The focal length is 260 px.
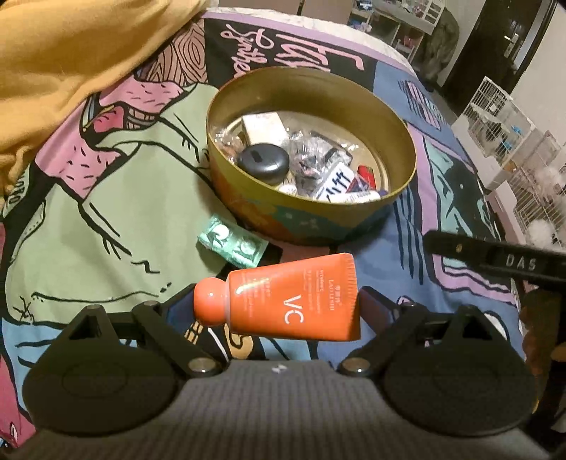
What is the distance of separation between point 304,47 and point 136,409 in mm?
747

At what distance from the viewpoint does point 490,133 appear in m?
1.300

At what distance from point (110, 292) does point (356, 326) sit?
22.7 centimetres

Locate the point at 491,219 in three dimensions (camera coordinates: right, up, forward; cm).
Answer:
(40.9, 1.3, 39.1)

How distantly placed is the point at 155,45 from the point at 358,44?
604 mm

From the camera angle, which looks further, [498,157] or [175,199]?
[498,157]

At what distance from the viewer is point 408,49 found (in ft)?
6.334

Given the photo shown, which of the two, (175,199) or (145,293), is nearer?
(145,293)

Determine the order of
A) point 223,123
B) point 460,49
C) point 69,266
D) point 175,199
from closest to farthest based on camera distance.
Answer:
point 69,266, point 175,199, point 223,123, point 460,49

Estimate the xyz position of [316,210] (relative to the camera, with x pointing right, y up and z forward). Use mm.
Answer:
(34, 15, 242)

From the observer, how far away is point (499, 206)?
3.811 ft

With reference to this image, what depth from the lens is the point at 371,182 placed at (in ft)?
1.155

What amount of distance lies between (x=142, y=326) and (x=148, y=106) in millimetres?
410

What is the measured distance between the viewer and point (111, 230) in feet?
0.802

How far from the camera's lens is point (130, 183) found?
28.2 cm

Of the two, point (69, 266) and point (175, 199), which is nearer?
point (69, 266)

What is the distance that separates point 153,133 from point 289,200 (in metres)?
0.236

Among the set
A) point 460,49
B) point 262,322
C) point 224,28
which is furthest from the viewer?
point 460,49

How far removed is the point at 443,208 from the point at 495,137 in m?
1.604

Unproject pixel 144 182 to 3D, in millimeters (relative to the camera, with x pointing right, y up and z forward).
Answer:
(-166, 54, 289)

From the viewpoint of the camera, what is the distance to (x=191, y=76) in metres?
0.430

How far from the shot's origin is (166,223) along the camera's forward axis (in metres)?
0.273

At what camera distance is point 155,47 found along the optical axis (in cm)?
43.7
